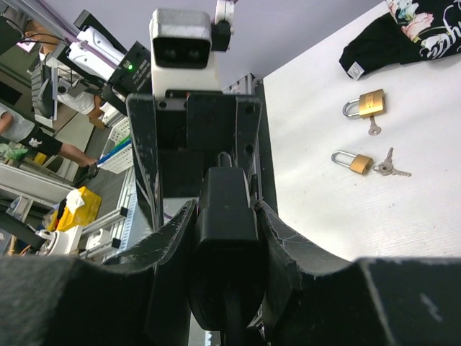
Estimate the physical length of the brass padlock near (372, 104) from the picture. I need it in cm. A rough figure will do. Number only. 7
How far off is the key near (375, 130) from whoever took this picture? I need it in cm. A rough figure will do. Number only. 48
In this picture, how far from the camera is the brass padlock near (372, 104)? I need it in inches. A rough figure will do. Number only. 19
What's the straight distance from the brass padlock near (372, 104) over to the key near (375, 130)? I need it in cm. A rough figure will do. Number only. 5
